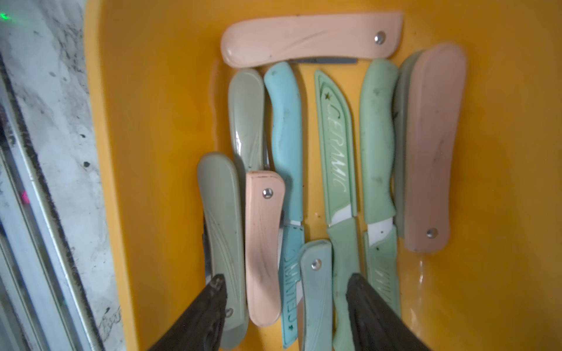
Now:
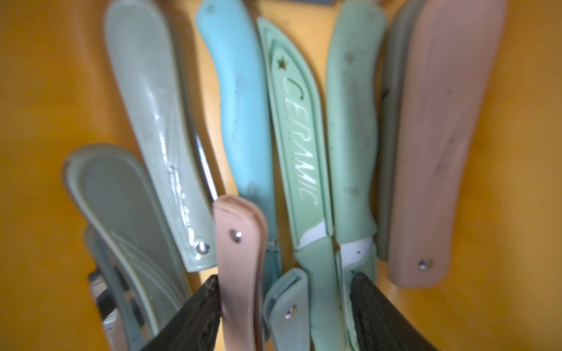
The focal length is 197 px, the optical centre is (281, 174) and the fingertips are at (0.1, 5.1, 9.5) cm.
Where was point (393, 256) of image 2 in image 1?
[407, 230]
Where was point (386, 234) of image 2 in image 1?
[402, 214]
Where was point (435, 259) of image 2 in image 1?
[439, 228]
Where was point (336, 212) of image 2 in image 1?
[363, 198]
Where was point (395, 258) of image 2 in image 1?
[407, 231]
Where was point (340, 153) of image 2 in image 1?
[369, 152]
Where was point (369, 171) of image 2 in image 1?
[389, 165]
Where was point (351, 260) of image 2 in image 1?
[376, 238]
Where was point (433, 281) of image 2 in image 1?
[439, 246]
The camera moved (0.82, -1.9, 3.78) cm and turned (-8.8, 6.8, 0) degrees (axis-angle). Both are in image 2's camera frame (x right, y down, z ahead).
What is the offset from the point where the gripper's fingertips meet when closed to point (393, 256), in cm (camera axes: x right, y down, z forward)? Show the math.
Match in image 1: (407, 230)
Lens distortion: small
With the camera's turn undone = (407, 230) rotated by (8.8, -6.8, 0) degrees = (373, 196)
Disparity in y = 196 - 256 = -60 px
Pixels from centre = 196 - 174 = 22 px
Depth = (focal length × move down - pixels from centre × move ahead) / disparity = (197 × (-1.9) - 22 × 3.78) / (-60) = (-374.3 - 83.16) / (-60) = -457.46 / (-60) = 7.6 cm
Right of the camera ≈ 4.3 cm
Down from the camera ≈ 3.0 cm
From the fingertips = (right, down, depth) - fingertips = (4.3, 3.0, 7.6) - (0.1, 5.1, 9.5) = (4.2, -2.1, -1.9) cm
Would closing now pinch that exact spot? no
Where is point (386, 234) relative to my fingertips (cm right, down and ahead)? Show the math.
Match in image 1: (402, 214)
Lens distortion: small
With the camera's turn undone = (402, 214) rotated by (8.8, -6.8, 0) degrees = (370, 182)
Disparity in y = 182 - 234 = -52 px
Pixels from centre = 182 - 174 = 8 px
Depth = (focal length × move down - pixels from centre × move ahead) / disparity = (197 × (-1.9) - 8 × 3.78) / (-52) = (-374.3 - 30.24) / (-52) = -404.54 / (-52) = 7.8 cm
Right of the camera ≈ 4.1 cm
Down from the camera ≈ 2.2 cm
From the fingertips = (right, down, depth) - fingertips = (4.1, 2.2, 7.8) - (0.1, 5.1, 9.5) = (4.0, -2.9, -1.7) cm
Would closing now pinch that exact spot? no
